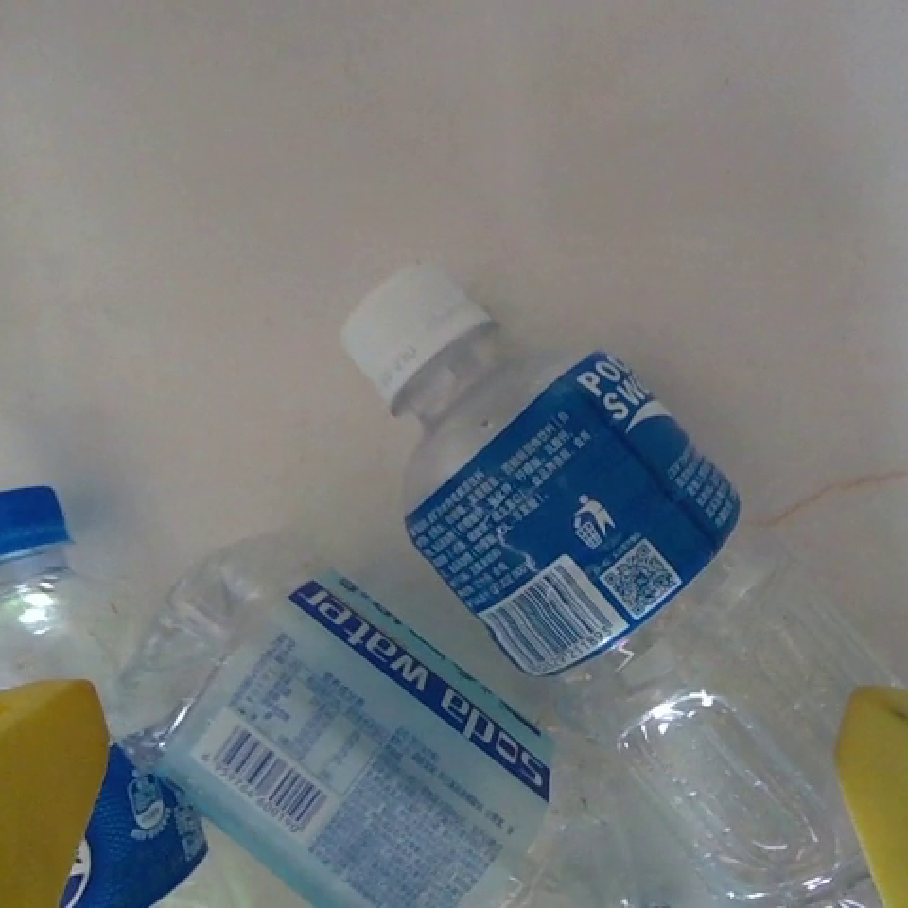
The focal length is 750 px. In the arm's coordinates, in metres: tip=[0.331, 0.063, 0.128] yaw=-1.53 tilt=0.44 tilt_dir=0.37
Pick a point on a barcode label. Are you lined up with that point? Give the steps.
Barcode label: pixel (555, 619)
Where the gripper would land: (512, 610)
Gap right in the image: about 0.009 m
Gap up in the image: about -0.001 m
Image right, in the arm's axes = (cos(yaw), sin(yaw)) = (cos(-1.53), sin(-1.53)) = (0.041, -0.999)
Image up, in the arm's axes = (-sin(yaw), cos(yaw)) = (0.999, 0.041)
Move = gap right * image right + gap up * image up = 0.009 * (0.041, -0.999) + (-0.001) * (0.999, 0.041) = (-0.001, -0.009) m
Target = tip + move = (0.331, 0.063) + (-0.001, -0.009) = (0.330, 0.054) m
Length of the move = sqrt((-0.001)^2 + (-0.009)^2) = 0.009 m
Lined up (within 0.02 m)? 0.009 < 0.02, so yes
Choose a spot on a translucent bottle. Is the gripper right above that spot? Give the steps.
Translucent bottle: pixel (375, 776)
Where the gripper would land: (512, 610)
Gap right in the image: about -0.030 m
Gap up in the image: about -0.039 m
Image right, in the arm's axes = (cos(yaw), sin(yaw)) = (cos(-1.53), sin(-1.53)) = (0.041, -0.999)
Image up, in the arm's axes = (-sin(yaw), cos(yaw)) = (0.999, 0.041)
Move = gap right * image right + gap up * image up = -0.030 * (0.041, -0.999) + (-0.039) * (0.999, 0.041) = (-0.040, 0.028) m
Target = tip + move = (0.331, 0.063) + (-0.040, 0.028) = (0.291, 0.091) m
Length of the move = sqrt((-0.040)^2 + 0.028^2) = 0.049 m
Lined up (within 0.02 m)? 0.049 >= 0.02, so no
